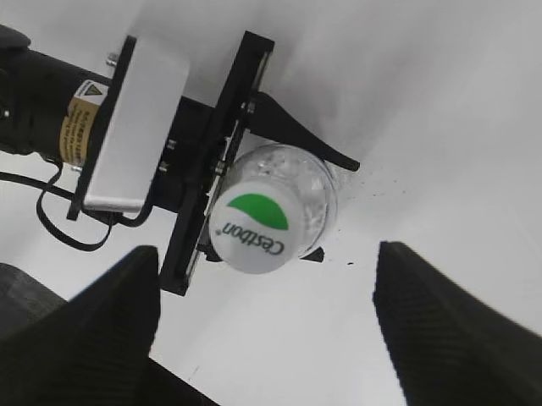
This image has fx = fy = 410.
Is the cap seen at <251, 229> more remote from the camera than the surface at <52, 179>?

No

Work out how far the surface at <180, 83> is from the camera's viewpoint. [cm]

16.2 cm

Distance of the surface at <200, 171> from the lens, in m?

0.214 m

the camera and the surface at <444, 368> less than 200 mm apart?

Yes

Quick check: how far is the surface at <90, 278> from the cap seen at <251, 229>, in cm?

26.6 cm

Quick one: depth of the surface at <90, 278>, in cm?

35.0 cm

